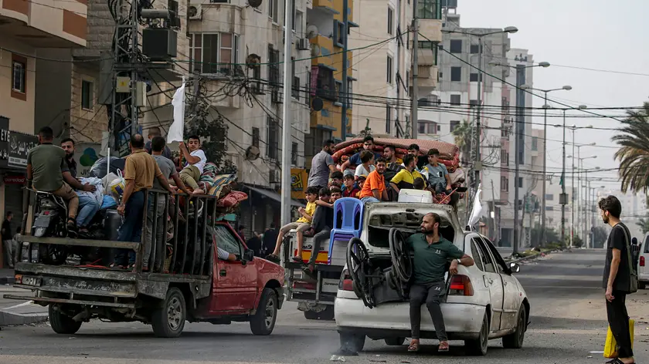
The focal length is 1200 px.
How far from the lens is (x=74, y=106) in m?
39.5

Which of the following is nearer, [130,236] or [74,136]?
[130,236]

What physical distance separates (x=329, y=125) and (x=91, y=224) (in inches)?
1844

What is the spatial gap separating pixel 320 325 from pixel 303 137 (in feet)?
130

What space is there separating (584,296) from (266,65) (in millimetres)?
24622

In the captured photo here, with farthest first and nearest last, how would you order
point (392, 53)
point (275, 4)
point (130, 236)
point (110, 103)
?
point (392, 53) > point (275, 4) > point (110, 103) > point (130, 236)

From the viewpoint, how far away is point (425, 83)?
78.6 metres

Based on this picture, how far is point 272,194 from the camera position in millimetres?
51062

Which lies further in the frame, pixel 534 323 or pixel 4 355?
pixel 534 323

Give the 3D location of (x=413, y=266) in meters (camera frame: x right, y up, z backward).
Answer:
(1.01, -0.95, -13.58)

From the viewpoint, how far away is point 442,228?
14789 millimetres

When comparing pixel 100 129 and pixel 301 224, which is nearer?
pixel 301 224

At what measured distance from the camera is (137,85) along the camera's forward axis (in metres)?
30.1

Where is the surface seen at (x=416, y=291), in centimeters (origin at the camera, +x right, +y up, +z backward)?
(101, -121, -1330)

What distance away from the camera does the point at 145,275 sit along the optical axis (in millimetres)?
14883

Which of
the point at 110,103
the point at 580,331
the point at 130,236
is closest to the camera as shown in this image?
the point at 130,236

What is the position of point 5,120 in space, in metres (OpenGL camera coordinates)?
(-8.98, 1.73, -33.94)

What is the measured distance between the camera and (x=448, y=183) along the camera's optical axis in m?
21.1

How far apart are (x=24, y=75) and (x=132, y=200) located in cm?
2308

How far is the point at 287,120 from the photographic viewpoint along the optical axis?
32375 mm

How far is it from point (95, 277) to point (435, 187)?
748cm

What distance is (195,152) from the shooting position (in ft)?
55.1

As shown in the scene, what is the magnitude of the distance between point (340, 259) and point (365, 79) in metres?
53.1
